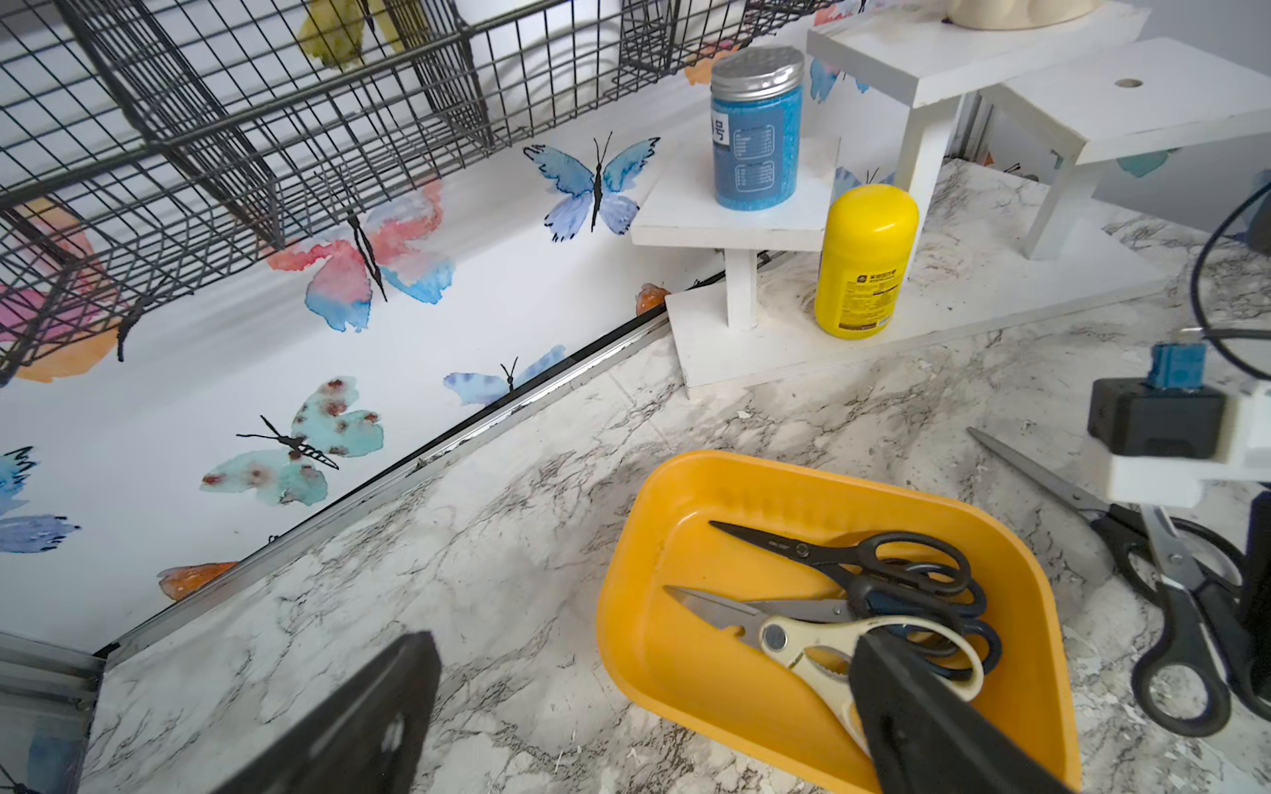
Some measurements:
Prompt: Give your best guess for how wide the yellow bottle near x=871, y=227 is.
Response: Around 7.1 centimetres across.

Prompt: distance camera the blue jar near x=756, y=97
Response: Depth: 29.7 centimetres.

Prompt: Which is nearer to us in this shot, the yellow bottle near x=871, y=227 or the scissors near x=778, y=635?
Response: Should be the scissors.

